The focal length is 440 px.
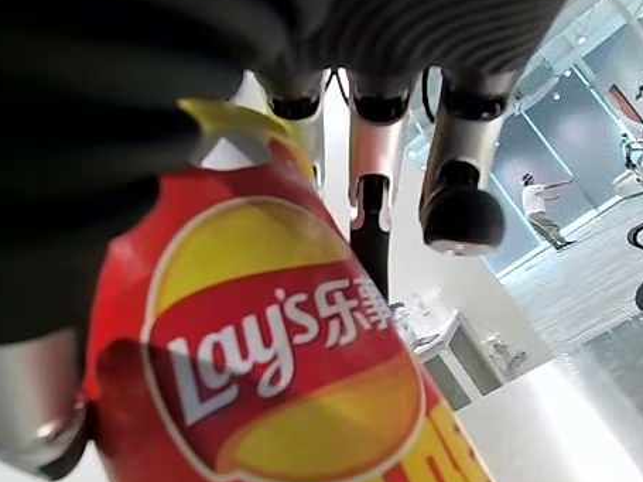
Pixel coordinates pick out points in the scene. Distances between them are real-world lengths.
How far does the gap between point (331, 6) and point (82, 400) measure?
7.4cm

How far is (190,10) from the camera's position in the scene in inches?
2.07

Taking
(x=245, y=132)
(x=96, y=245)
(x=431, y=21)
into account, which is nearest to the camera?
(x=96, y=245)

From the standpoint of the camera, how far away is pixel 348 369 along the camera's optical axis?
7.6cm

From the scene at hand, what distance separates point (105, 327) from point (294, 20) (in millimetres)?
61

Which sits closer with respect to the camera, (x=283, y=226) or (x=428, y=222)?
(x=283, y=226)

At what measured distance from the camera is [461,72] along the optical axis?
3.74 inches

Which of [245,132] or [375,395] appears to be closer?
[375,395]

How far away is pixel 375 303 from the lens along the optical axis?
0.090 m

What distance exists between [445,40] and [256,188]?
44mm

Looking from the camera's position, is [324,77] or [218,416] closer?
[218,416]

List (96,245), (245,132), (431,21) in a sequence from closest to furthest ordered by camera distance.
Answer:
(96,245) → (431,21) → (245,132)

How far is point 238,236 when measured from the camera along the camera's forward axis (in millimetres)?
86

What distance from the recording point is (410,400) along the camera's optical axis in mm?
77

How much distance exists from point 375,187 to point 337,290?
2.64 inches

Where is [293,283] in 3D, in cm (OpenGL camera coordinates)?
(-0.5, -0.8, -8.4)

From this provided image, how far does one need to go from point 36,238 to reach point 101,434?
0.150 feet

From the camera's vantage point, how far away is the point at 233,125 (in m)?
0.103

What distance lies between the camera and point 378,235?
152 mm

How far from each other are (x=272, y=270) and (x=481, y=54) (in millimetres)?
55

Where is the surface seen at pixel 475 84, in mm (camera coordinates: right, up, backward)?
(33, 33, -100)

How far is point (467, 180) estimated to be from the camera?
12.0 centimetres

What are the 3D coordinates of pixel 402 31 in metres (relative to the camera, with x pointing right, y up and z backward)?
(0.013, 0.034, -0.078)
